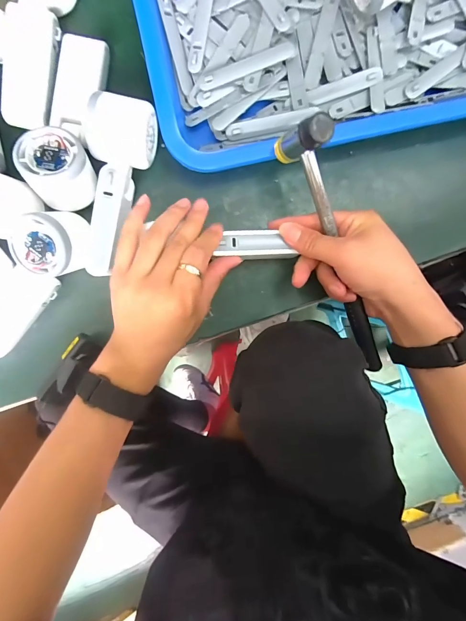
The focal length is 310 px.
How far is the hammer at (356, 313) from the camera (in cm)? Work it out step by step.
Opposite edges: (319, 112), (371, 372)
True span across the line of sight ≈ 25.0 cm
Apparent span = √((371 − 319)² + (372 − 112)²) = 265 px
Distance = focal length × true span / apparent span = 310 × 25.0 / 265 = 29.2 cm
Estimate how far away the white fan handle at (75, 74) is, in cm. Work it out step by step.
Opposite edges: (87, 37), (74, 123)
True span across the line of sight ≈ 8.8 cm
Apparent span = √((87 − 74)² + (123 − 37)²) = 87 px
Distance = focal length × true span / apparent span = 310 × 8.8 / 87 = 31.4 cm
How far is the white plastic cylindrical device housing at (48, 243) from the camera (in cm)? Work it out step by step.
Opposite edges: (7, 242), (88, 242)
True span across the line of sight ≈ 7.7 cm
Apparent span = 88 − 7 = 81 px
Distance = focal length × true span / apparent span = 310 × 7.7 / 81 = 29.5 cm
